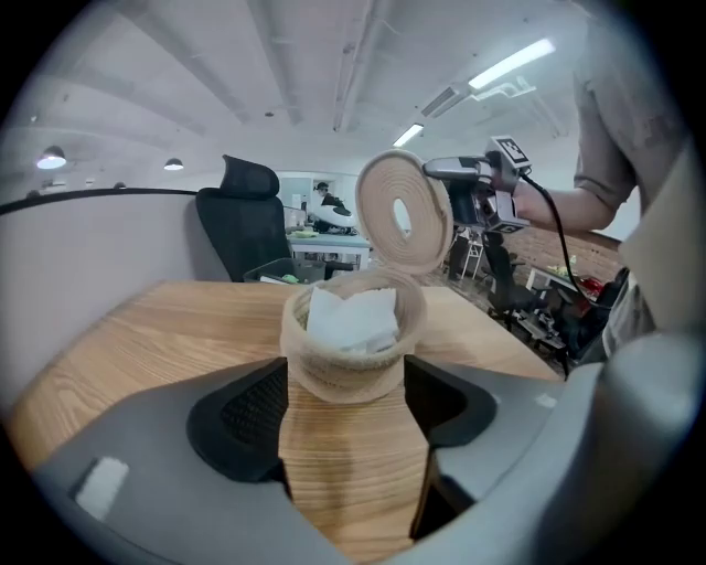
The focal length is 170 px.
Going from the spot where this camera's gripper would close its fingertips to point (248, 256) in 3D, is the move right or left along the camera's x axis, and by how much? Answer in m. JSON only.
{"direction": "left", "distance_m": 0.443}

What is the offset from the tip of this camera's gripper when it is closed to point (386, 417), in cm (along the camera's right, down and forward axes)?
(2.7, 7.8, 2.1)

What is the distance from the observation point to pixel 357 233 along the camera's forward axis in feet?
5.012

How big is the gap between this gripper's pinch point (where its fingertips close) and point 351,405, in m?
0.077

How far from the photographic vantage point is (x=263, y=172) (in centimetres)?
67.7

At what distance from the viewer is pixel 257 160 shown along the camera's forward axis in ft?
13.114

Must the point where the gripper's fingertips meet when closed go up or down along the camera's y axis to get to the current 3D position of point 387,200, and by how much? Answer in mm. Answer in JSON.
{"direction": "up", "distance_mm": 205}

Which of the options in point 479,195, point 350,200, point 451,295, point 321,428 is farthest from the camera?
point 350,200

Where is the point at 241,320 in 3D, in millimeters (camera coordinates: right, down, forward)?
(-180, 67, 243)

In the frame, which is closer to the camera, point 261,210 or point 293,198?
point 261,210

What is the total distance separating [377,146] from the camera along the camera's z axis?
4.218 metres

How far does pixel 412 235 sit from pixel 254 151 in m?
5.967

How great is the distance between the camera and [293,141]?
3905 mm

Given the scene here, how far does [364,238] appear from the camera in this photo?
129.9cm

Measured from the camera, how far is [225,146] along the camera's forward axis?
3.520 m

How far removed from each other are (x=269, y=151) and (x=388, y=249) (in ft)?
18.884

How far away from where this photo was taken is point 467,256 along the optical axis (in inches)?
121.04

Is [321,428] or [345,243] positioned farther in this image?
[345,243]

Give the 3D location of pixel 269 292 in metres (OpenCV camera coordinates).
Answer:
(-0.170, 0.027, 0.333)

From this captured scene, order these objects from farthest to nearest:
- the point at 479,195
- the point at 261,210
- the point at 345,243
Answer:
the point at 345,243 → the point at 261,210 → the point at 479,195

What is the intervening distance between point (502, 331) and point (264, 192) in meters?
1.022

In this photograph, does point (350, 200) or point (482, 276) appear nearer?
point (482, 276)

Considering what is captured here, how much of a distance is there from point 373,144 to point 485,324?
5.764 metres

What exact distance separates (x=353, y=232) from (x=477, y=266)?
3162 mm

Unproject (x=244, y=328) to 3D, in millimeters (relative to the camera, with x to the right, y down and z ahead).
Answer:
(-163, 74, 227)

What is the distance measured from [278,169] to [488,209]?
5.679m

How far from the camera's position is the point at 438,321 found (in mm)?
281
